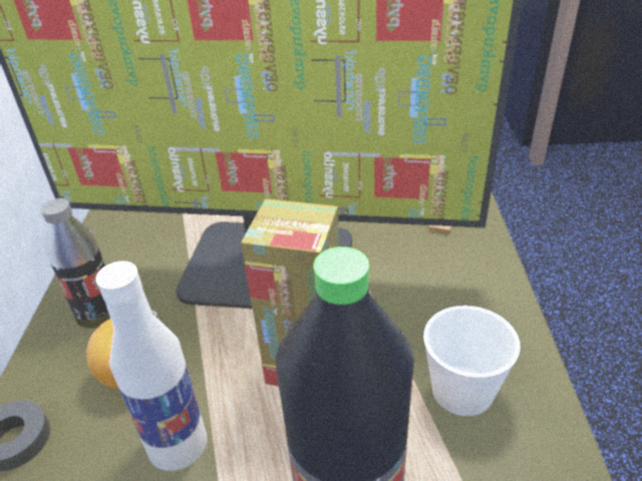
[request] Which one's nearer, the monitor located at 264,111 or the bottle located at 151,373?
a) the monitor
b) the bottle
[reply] b
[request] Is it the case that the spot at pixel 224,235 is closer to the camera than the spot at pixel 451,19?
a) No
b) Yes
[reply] a
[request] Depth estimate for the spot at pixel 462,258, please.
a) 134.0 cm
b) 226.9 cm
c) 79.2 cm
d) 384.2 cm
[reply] c
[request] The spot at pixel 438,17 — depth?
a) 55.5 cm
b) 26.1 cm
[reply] a
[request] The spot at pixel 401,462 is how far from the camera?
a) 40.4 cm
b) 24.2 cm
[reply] a
